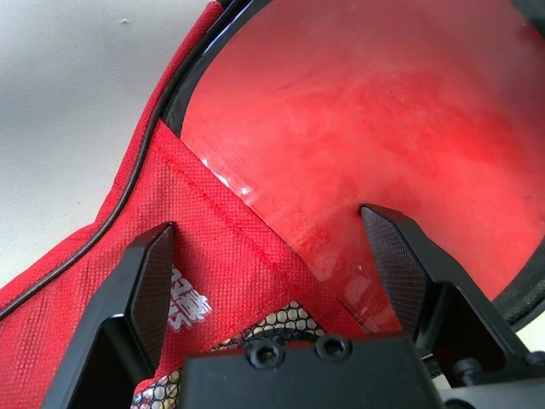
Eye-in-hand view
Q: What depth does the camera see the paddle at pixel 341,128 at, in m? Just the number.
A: 0.139
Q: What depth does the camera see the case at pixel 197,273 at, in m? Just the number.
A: 0.129
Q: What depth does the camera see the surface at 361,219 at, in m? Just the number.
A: 0.134
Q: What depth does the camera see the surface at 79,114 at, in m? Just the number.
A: 0.142
